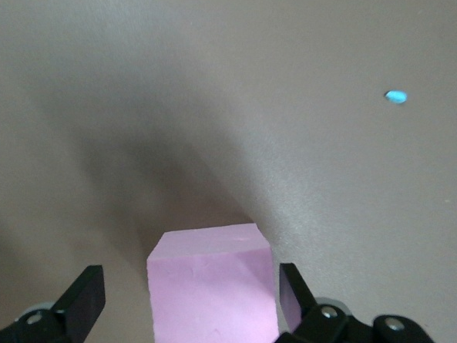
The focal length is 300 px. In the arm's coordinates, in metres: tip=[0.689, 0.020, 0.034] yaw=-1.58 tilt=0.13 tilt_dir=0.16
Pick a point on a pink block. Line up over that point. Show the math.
Pink block: at (212, 282)
Where the gripper would land: (192, 267)
Offset right in the picture ~ 0.011 m
Offset up in the picture ~ 0.001 m
Picture right, in the arm's axes = (cos(yaw), sin(yaw)) = (cos(-1.58), sin(-1.58)) = (-0.009, -1.000)
Picture up, in the arm's axes = (-sin(yaw), cos(yaw)) = (1.000, -0.009)
Move = offset right * picture right + offset up * picture up = 0.011 * (-0.009, -1.000) + 0.001 * (1.000, -0.009) = (0.001, -0.011) m
Goal = tip + move = (0.689, 0.020) + (0.001, -0.011) = (0.690, 0.009) m
Distance to move = sqrt(0.001**2 + (-0.011)**2) = 0.011 m
Already lined up (within 0.02 m)? 0.011 < 0.02, so yes
